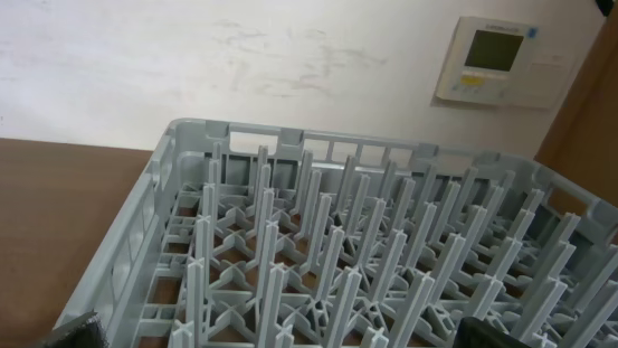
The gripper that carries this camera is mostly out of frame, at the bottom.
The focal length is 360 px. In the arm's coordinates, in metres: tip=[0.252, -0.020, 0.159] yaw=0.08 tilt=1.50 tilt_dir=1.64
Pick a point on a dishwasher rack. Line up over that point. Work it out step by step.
Dishwasher rack: at (349, 280)
Where the gripper would land: below the picture
Offset right in the picture ≈ 0.062 m
Offset up in the picture ≈ 0.133 m
Picture right, in the arm's axes = (cos(yaw), sin(yaw)) = (cos(0.08), sin(0.08)) = (0.997, 0.080)
Picture up, in the arm's axes = (-sin(yaw), cos(yaw)) = (-0.080, 0.997)
Move = offset right · picture right + offset up · picture up = 0.062 · (0.997, 0.080) + 0.133 · (-0.080, 0.997) = (0.051, 0.138) m
New position = tip + move = (0.252, -0.020) + (0.051, 0.138) = (0.303, 0.118) m
Length of the move = √(0.051² + 0.138²) = 0.147 m
Already lined up (within 0.02 m)? 0.147 ≥ 0.02, so no
